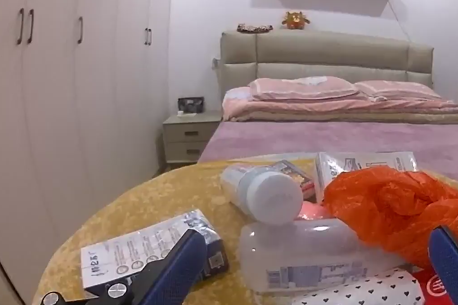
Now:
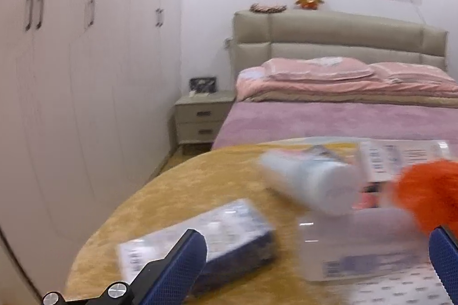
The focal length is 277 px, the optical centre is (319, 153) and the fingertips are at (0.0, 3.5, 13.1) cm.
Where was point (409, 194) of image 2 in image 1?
[341, 201]
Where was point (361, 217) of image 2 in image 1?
[305, 227]
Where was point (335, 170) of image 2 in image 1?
[274, 179]
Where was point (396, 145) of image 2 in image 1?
[357, 158]
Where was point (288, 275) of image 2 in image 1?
[236, 284]
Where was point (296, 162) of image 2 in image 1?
[245, 174]
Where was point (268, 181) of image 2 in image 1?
[228, 194]
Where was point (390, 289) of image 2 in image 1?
[332, 302]
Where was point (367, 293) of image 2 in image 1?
out of view
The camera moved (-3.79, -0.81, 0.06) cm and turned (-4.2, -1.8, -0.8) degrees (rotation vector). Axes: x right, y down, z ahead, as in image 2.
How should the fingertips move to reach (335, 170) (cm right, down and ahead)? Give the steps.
Same point in image 1: (274, 179)
Lens distortion: small
Without the rotation = (274, 179) rotated by (4.2, 1.8, 0.8) degrees = (283, 158)
Parallax in x = 283 − 335 = -52 px
Pixels from centre = 283 − 319 = -36 px
Depth = (focal length × move right − pixels from centre × move ahead) ÷ parallax = (277 × (-3.79) − (-36) × 0.06) ÷ (-52) = (-1049.83 − (-2.16)) ÷ (-52) = -1047.67 ÷ (-52) = 20.1 cm
Right of the camera = (x − centre x) × depth ÷ focal length = (335 − 319) × 20.1 ÷ 277 = 1.2 cm
Down from the camera = (y − centre y) × depth ÷ focal length = (170 − 153) × 20.1 ÷ 277 = 1.2 cm
From the fingertips = (right, down, depth) − fingertips = (1.2, 1.2, 20.1) − (0.0, 3.5, 13.1) = (1.2, -2.3, 7.0) cm
Is that point where the fingertips would close? no
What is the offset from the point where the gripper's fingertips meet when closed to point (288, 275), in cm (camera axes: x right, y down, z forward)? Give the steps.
Same point in image 1: (236, 284)
Lens distortion: too large to triangulate
Depth by eye ≈ 21.8 cm
Right of the camera ≈ -2.6 cm
Down from the camera ≈ 10.3 cm
From the fingertips = (right, down, depth) − fingertips = (-2.6, 10.3, 21.8) − (0.0, 3.5, 13.1) = (-2.6, 6.8, 8.7) cm
Is that point where the fingertips would close? no
